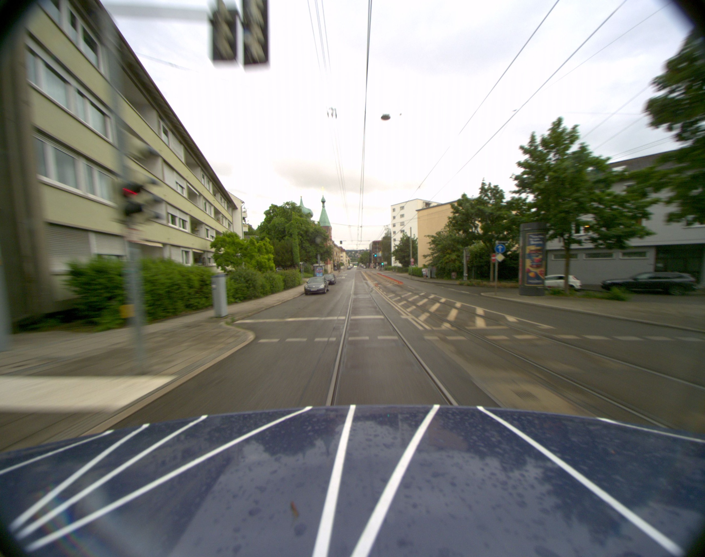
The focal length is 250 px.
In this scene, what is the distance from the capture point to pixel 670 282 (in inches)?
701

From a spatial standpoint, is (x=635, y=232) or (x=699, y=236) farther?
(x=699, y=236)

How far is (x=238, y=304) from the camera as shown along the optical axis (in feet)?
47.9

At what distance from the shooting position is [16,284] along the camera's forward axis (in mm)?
7031

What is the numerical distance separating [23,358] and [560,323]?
1471 cm

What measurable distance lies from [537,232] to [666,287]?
1171 cm

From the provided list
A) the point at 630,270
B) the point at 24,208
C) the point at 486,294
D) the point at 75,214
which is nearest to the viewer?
the point at 24,208

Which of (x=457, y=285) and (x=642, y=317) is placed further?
(x=457, y=285)

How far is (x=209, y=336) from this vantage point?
712cm

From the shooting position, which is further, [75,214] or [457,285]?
[457,285]

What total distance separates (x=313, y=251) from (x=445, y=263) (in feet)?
95.9

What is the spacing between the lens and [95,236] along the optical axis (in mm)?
9709

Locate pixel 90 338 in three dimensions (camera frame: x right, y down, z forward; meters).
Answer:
(-7.35, 1.59, 6.91)

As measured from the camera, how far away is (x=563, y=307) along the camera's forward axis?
38.8 feet

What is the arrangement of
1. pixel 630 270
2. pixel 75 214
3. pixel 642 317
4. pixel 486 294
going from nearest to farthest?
1. pixel 75 214
2. pixel 642 317
3. pixel 486 294
4. pixel 630 270

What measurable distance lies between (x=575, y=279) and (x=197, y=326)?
27911 mm

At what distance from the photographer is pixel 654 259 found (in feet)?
72.8

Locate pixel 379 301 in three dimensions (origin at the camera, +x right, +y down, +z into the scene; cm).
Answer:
(165, 131, 1582)

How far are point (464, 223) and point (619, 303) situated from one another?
13797mm

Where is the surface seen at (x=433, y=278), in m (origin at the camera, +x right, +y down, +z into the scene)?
(12.59, -0.48, 38.96)

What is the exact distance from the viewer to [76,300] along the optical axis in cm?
742

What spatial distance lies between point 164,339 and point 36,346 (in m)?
2.88

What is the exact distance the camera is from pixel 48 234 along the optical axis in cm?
769
